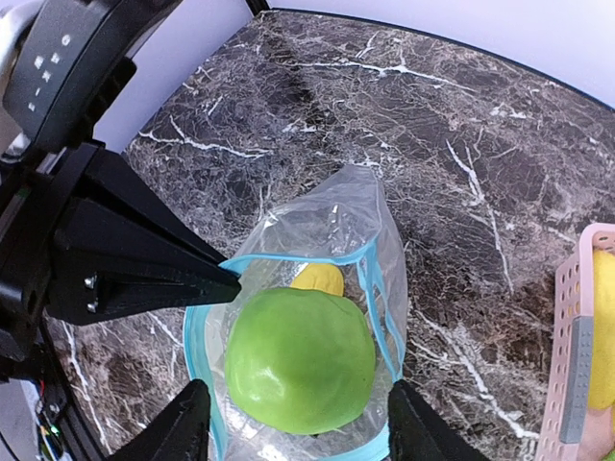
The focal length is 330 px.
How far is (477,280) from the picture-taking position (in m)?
0.255

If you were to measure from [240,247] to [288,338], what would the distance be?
8.73 inches

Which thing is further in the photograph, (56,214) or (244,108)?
(244,108)

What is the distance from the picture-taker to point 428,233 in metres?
0.287

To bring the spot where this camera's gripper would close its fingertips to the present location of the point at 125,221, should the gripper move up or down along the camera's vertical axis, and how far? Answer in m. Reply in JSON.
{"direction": "up", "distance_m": 0.055}

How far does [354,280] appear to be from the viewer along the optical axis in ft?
0.940

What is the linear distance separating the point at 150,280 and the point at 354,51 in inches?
16.72

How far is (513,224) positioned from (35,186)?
0.338 meters

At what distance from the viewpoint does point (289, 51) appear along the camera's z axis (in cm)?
46.5

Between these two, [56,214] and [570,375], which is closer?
[56,214]

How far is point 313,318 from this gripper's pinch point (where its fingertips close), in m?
0.047

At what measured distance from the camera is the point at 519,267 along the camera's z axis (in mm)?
245

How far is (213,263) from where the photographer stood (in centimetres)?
13.1

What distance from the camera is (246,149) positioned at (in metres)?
0.404

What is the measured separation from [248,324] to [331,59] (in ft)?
1.348

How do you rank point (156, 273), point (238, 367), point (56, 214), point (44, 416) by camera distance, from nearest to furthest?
1. point (56, 214)
2. point (156, 273)
3. point (238, 367)
4. point (44, 416)

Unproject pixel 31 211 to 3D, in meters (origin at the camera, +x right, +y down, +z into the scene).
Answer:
(-0.085, -0.006, 0.081)

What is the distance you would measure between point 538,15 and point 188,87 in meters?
0.546

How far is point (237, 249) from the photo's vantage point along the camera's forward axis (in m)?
0.347

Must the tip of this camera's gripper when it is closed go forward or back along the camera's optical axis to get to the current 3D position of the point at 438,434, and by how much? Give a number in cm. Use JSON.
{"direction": "back", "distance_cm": 3.1}

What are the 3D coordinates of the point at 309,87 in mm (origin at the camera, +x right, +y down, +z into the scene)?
(15, -192, 413)

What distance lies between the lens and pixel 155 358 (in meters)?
0.326

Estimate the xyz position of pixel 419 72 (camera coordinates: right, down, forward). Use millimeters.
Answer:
(154, -201, 367)

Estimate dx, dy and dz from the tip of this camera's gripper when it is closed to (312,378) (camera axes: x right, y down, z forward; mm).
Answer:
(5, 8, 32)

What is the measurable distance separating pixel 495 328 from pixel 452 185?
0.464ft

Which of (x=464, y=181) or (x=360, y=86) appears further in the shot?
(x=360, y=86)

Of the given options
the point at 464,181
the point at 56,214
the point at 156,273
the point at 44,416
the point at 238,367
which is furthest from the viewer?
the point at 44,416
